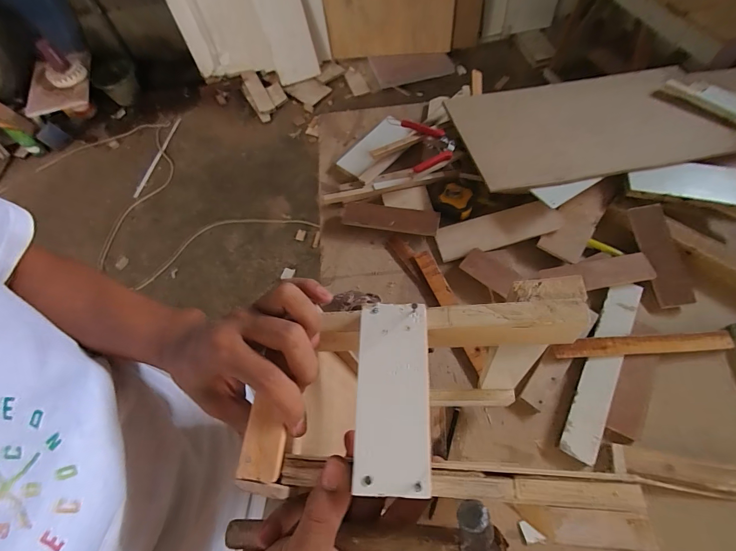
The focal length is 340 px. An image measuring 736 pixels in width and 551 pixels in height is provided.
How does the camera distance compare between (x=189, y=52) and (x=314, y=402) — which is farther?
(x=189, y=52)

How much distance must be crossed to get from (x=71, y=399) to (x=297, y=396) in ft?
0.562

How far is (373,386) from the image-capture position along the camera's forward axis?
0.221 metres

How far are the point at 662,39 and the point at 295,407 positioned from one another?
1.850m

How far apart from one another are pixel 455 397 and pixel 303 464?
0.343 metres

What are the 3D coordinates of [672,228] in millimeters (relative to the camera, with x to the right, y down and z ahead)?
(577, -89, 641)

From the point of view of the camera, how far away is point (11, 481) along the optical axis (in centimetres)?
18.9

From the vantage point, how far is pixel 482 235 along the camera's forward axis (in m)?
0.672

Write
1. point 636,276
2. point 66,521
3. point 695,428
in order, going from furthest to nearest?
point 636,276 → point 695,428 → point 66,521

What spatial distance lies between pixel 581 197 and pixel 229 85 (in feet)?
7.063

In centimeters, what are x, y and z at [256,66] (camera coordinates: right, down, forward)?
(-69.0, -129.5, 209.1)

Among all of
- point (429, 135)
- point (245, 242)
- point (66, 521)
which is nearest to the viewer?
point (66, 521)

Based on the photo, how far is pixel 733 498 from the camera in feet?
1.593

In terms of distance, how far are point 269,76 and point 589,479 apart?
244.3 centimetres

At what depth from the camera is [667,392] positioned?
21.98 inches

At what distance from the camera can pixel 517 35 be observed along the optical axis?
1.908 meters

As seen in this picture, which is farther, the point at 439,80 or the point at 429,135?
the point at 439,80

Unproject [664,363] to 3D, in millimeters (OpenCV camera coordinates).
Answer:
(504, 149, 575)

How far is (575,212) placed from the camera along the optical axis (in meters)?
0.661

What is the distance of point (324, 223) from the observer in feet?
2.448

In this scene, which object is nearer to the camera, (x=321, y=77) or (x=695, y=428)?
(x=695, y=428)

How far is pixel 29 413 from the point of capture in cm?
21.1

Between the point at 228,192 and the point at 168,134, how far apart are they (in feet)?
2.118
